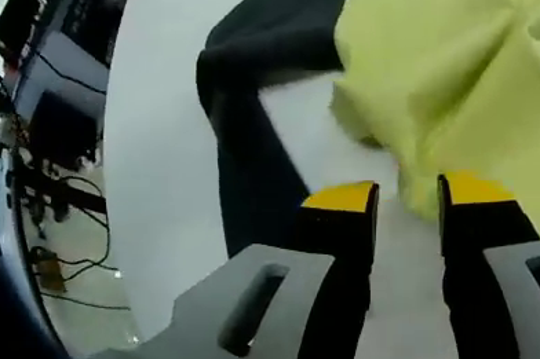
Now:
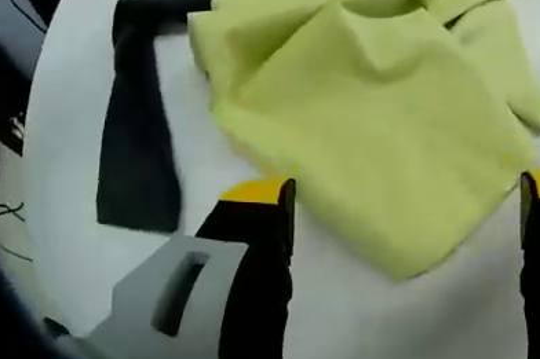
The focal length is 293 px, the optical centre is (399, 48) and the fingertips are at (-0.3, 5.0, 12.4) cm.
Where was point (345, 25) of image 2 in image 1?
[537, 57]
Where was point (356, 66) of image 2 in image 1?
out of view
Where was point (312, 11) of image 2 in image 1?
[493, 45]
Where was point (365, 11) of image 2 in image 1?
out of view
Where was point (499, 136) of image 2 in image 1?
out of view
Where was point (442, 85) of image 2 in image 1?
out of view
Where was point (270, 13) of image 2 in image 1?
[447, 58]
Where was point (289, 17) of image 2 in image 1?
[472, 59]
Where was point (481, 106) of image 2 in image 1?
out of view
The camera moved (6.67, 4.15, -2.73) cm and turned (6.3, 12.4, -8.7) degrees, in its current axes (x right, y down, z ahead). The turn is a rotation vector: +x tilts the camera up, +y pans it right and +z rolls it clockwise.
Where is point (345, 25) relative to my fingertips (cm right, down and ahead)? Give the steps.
Match in image 1: (537, 57)
Lens distortion: too large to triangulate
Depth: about 16.5 cm
Right of the camera = (x - centre x) * depth / focal length = (345 - 399) * 16.5 / 293 = -3.0 cm
Down from the camera = (y - centre y) * depth / focal length = (25 - 48) * 16.5 / 293 = -1.3 cm
Offset = (right, down, depth) - fingertips = (-3.0, -1.3, 16.5) - (-0.3, 5.0, 12.4) = (-2.7, -6.3, 4.1) cm
Between the fingers? no
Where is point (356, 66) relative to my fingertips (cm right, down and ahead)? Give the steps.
Match in image 1: out of view, so can't triangulate
Depth: about 16.9 cm
Right of the camera = (x - centre x) * depth / focal length = (356 - 399) * 16.9 / 293 = -2.5 cm
Down from the camera = (y - centre y) * depth / focal length = (66 - 48) * 16.9 / 293 = 1.0 cm
Offset = (right, down, depth) - fingertips = (-2.5, 1.0, 16.9) - (-0.3, 5.0, 12.4) = (-2.2, -4.0, 4.5) cm
Between the fingers? no
